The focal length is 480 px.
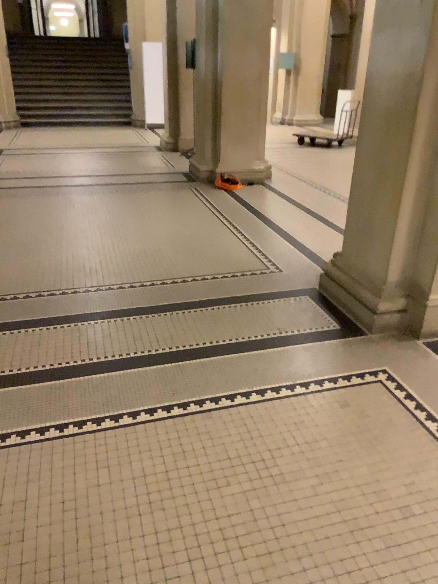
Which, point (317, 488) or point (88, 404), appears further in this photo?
point (88, 404)

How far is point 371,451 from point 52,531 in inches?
50.7

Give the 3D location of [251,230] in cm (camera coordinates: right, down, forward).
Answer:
(32, -54, 473)

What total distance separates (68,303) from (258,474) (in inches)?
75.1

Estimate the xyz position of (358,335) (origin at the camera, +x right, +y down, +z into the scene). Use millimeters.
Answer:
(849, 302, 2926)

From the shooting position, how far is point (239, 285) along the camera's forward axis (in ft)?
11.7

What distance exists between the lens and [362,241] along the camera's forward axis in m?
3.15

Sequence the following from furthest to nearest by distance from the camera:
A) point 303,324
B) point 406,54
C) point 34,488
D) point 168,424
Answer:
point 303,324 → point 406,54 → point 168,424 → point 34,488

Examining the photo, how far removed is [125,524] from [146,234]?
3.19 m

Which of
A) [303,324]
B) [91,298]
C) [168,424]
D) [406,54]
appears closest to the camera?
[168,424]

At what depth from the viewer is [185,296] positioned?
3.39 m

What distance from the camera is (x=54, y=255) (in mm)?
4090

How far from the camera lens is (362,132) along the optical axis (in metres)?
3.01

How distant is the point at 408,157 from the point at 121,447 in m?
2.06

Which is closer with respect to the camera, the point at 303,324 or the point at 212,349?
the point at 212,349

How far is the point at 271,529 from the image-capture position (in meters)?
1.69

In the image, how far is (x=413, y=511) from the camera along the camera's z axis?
1.78m

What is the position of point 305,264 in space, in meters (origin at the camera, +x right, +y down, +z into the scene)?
(0.72, -0.17, 3.98)

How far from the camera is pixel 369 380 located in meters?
2.51

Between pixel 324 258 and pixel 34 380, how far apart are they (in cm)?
263

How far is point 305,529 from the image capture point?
1.70m

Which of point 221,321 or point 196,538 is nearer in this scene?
point 196,538

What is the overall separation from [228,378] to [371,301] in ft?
3.62
